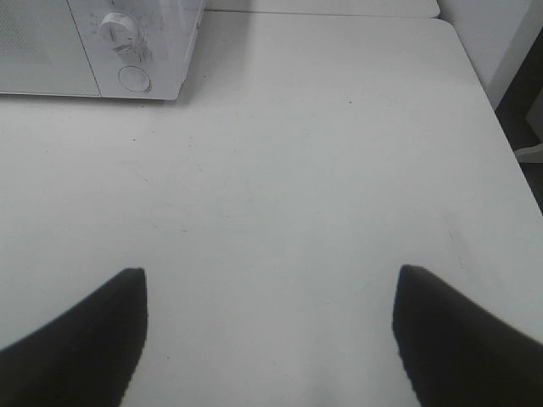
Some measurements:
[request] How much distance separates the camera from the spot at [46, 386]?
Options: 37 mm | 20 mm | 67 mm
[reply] 67 mm
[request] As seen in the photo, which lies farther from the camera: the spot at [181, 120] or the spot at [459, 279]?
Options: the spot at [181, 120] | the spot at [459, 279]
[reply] the spot at [181, 120]
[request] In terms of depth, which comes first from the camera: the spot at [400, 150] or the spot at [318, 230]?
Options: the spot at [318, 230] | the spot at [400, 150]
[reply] the spot at [318, 230]
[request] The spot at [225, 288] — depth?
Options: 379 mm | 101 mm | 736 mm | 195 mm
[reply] 379 mm
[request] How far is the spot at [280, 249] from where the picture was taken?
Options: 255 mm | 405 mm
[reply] 405 mm
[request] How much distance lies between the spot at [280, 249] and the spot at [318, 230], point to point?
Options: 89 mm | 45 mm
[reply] 45 mm
